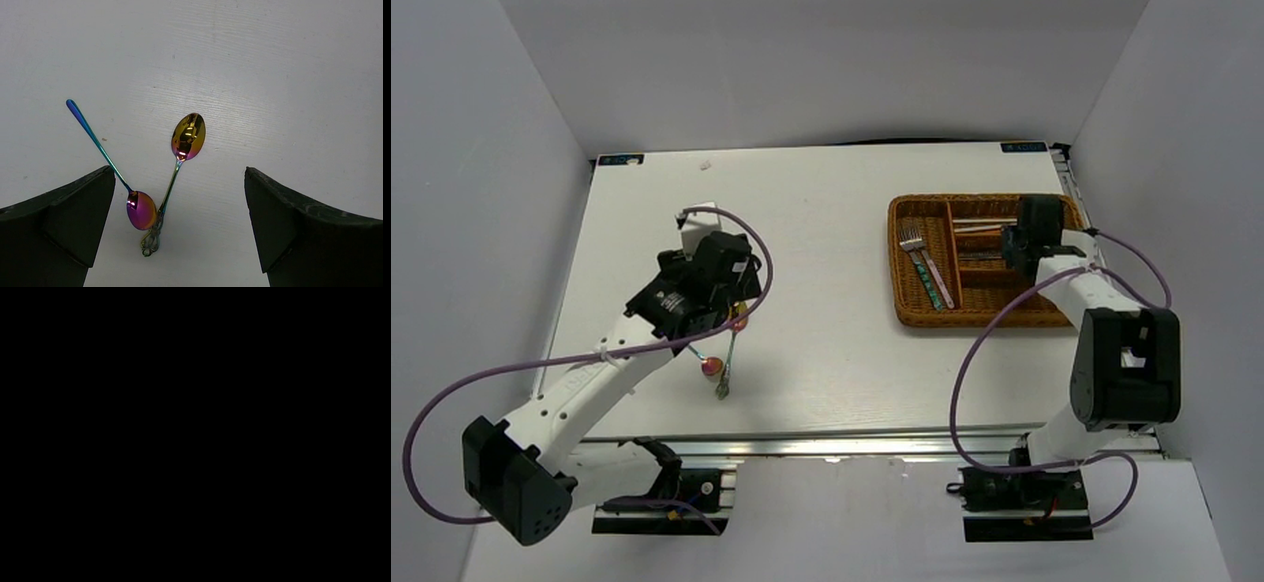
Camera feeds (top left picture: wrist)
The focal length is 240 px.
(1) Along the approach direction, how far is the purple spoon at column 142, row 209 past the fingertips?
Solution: The purple spoon at column 142, row 209: 4.6 cm.
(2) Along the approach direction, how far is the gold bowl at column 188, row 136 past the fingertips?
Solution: The gold bowl at column 188, row 136: 11.9 cm.
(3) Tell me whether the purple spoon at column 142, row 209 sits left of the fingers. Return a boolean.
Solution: True
